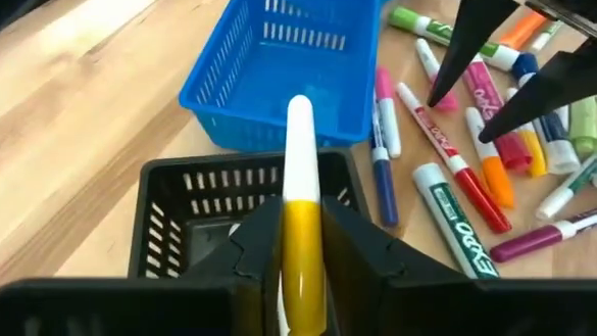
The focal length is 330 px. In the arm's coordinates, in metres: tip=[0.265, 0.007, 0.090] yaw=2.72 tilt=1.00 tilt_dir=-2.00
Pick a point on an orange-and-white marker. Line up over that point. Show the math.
Orange-and-white marker: at (493, 172)
Where the gripper would land: (303, 212)
Offset right in the picture ≈ 0.146 m
Offset up in the picture ≈ 0.080 m
Picture right, in the arm's axes = (cos(yaw), sin(yaw)) = (cos(2.72), sin(2.72)) = (-0.912, 0.409)
Picture up, in the arm's axes = (-sin(yaw), cos(yaw)) = (-0.409, -0.912)
Move = offset right × picture right + offset up × picture up = 0.146 × (-0.912, 0.409) + 0.080 × (-0.409, -0.912) = (-0.166, -0.013) m
Goal = tip + move = (0.265, 0.007) + (-0.166, -0.013) = (0.099, -0.006) m
Distance to move = √((-0.166)² + (-0.013)²) = 0.167 m
Already lined up (within 0.02 m)? 0.167 ≥ 0.02, so no
